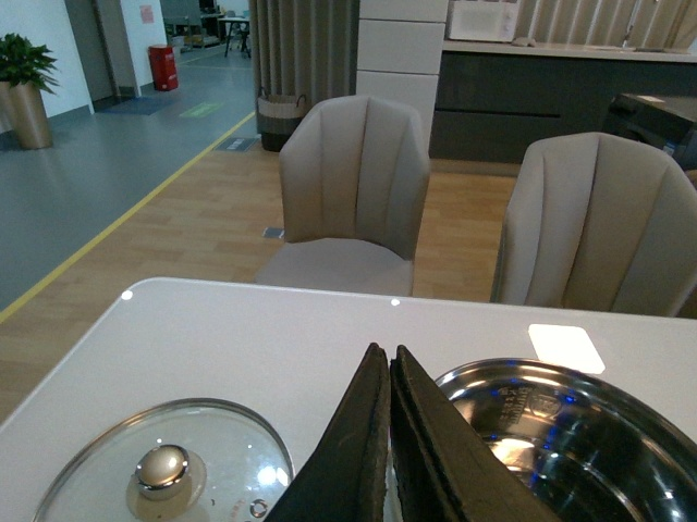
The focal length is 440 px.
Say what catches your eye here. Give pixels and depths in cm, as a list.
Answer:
- lid [162,471]: 37.9 cm
- pot [566,434]: 39.4 cm

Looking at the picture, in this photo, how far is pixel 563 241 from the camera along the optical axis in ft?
3.632

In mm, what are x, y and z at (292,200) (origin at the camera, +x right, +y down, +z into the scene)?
(-184, -224, 1449)

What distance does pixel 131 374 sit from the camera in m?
0.575

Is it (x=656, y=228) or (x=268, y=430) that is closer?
(x=268, y=430)

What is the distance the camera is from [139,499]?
1.245ft

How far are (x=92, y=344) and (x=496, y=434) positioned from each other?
0.555 m

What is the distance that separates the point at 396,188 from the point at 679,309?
811mm

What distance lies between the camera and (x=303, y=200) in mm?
1469

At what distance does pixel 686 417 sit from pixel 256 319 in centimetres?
59.8

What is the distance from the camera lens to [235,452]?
18.45 inches

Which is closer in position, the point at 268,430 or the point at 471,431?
the point at 471,431

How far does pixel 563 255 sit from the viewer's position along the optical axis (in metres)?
1.125

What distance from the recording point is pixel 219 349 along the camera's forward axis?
621 mm

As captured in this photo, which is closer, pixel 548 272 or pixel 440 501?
pixel 440 501

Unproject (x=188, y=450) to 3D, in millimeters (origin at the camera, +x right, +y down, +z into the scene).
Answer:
(-158, 182, 430)

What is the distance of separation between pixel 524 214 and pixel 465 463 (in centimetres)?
105.3

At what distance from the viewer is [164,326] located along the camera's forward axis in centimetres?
66.0
